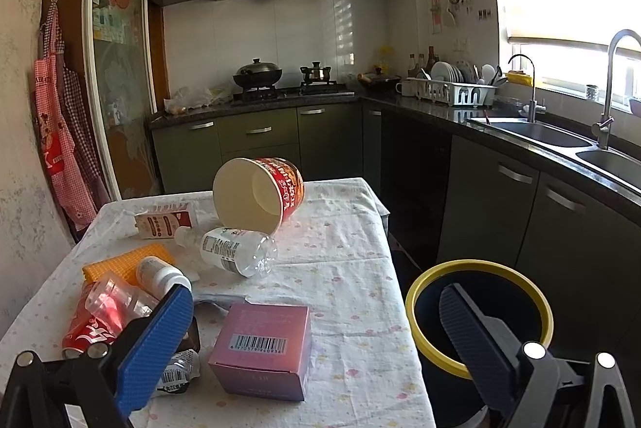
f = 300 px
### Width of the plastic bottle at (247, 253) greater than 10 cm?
no

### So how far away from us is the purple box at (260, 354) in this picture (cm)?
21.9 cm

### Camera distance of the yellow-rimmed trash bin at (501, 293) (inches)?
16.5 in

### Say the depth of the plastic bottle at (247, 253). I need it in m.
0.359 m

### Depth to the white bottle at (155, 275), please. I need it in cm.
31.6 cm

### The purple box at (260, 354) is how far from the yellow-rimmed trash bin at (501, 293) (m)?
0.411 m

